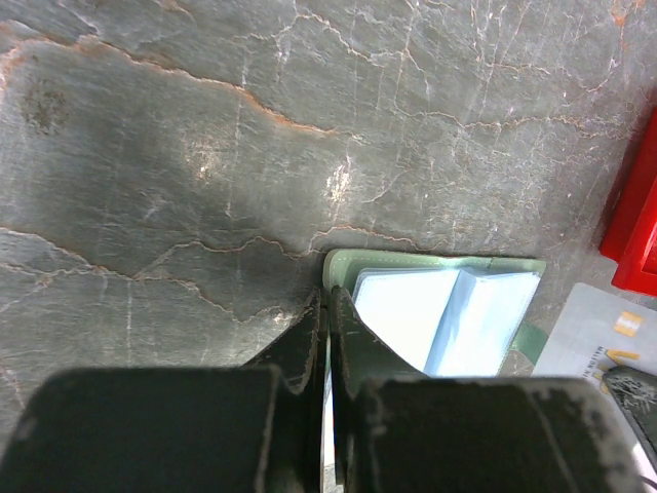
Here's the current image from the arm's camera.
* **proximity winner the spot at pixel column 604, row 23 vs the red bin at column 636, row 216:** The spot at pixel column 604, row 23.
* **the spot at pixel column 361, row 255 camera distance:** 15.4 centimetres.
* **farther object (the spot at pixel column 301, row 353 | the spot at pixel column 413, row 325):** The spot at pixel column 413, row 325.
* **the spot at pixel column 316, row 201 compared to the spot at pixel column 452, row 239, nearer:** The spot at pixel column 316, row 201.
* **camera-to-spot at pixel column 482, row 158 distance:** 17.4 centimetres.
